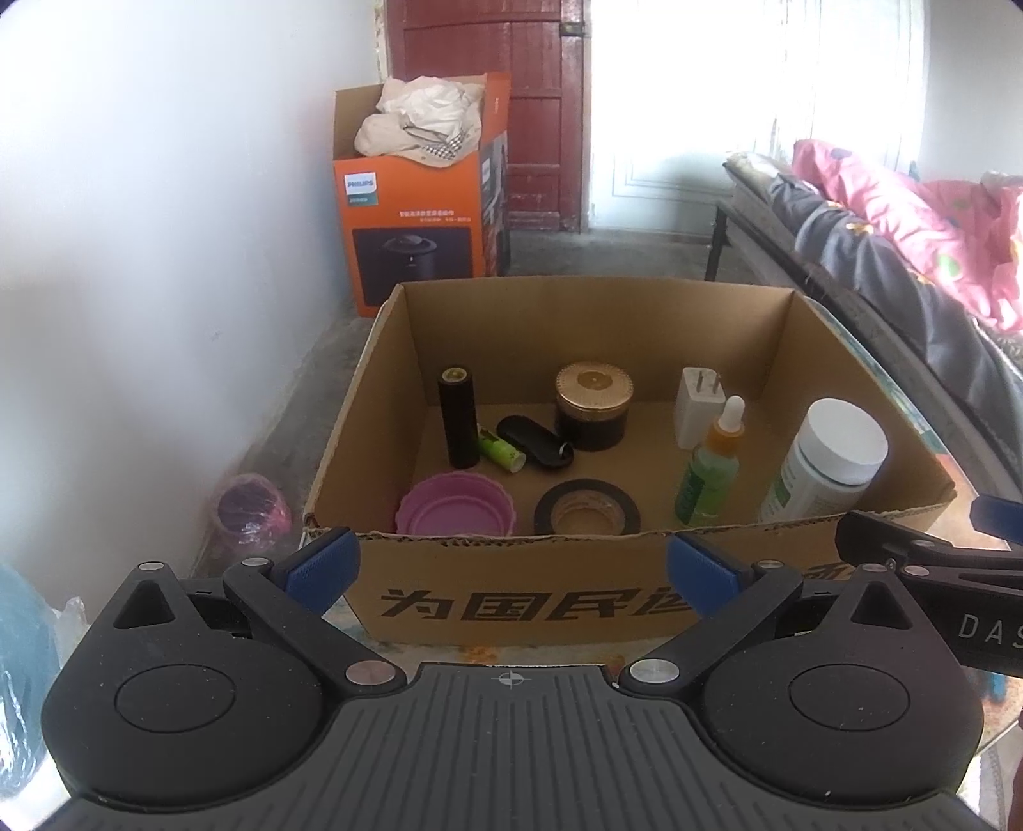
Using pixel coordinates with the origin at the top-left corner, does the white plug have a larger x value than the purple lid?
Yes
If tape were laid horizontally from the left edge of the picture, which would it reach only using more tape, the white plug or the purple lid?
The white plug
